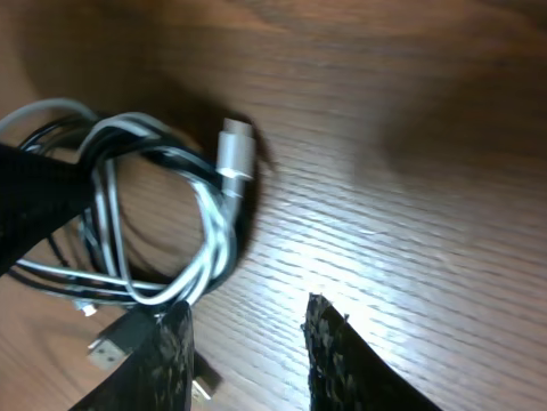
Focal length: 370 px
The additional distance from the camera to point x=115, y=264, beyond point x=317, y=265, is 4.0 centimeters.
Seen from the camera, point x=83, y=174 lies at a depth of 17.2 centimeters.
Of point x=376, y=196 and point x=35, y=313, the one with the larger depth is point x=35, y=313.
